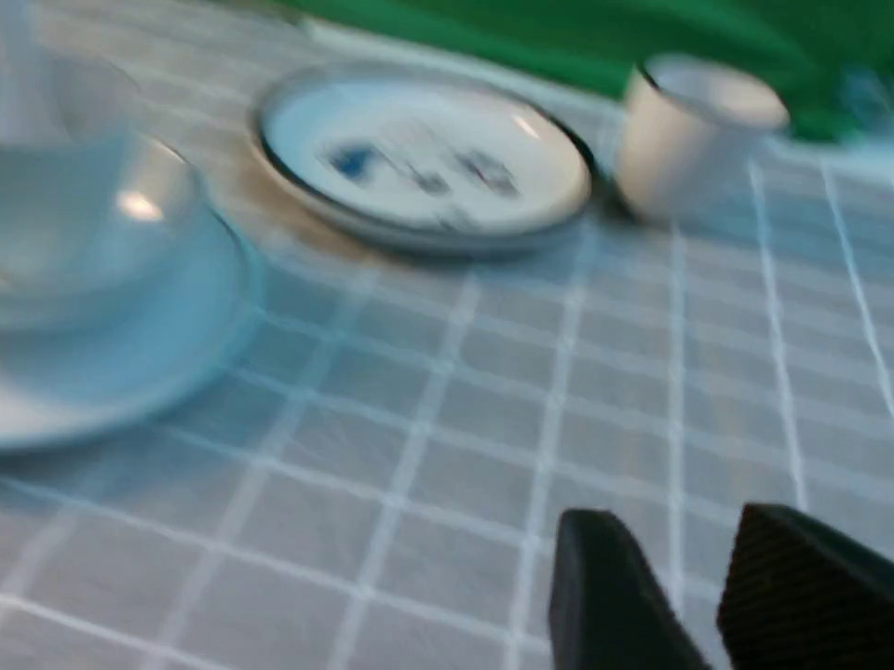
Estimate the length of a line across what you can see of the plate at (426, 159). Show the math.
Physical size ≈ 17.7 cm
Opposite edges: (251, 129), (591, 192)
Apparent size = √((591 − 251)² + (192 − 129)²) = 346 px
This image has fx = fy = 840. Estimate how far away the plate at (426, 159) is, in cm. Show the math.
Depth = focal length × physical size / apparent size = 840 × 17.7 / 346 = 43.0 cm
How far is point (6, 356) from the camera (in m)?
0.30
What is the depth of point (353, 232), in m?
0.41
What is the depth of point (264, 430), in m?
0.31
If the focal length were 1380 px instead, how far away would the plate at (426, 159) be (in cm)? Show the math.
Depth = focal length × physical size / apparent size = 1380 × 17.7 / 346 = 70.6 cm
